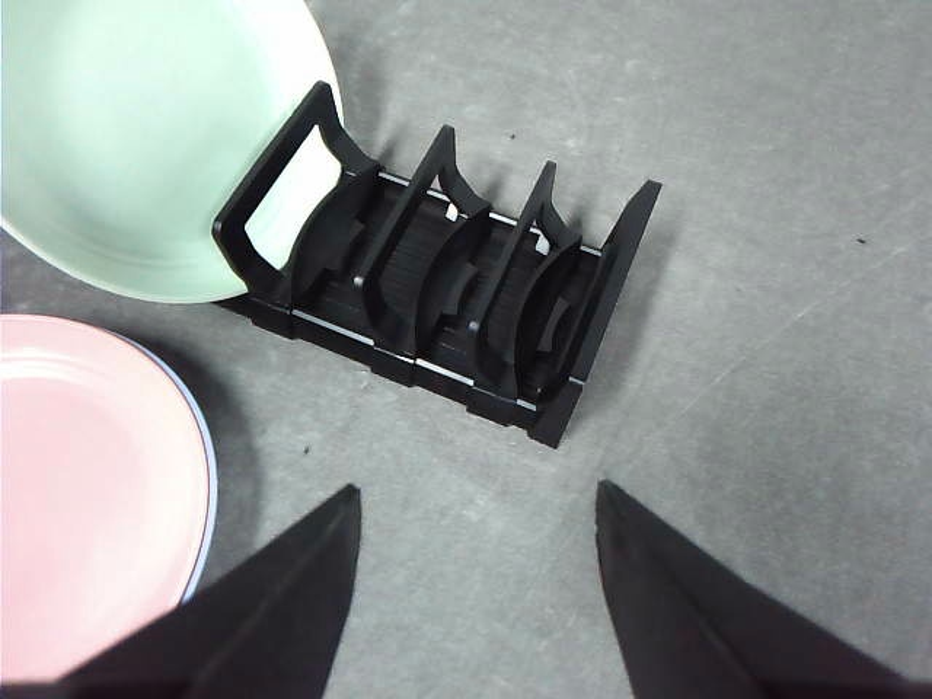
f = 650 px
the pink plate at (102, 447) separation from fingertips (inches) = 10
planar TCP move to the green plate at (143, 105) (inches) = left by 6, then up by 3
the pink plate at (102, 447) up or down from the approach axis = down
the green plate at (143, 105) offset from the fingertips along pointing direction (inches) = 9
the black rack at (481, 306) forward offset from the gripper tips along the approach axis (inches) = 7
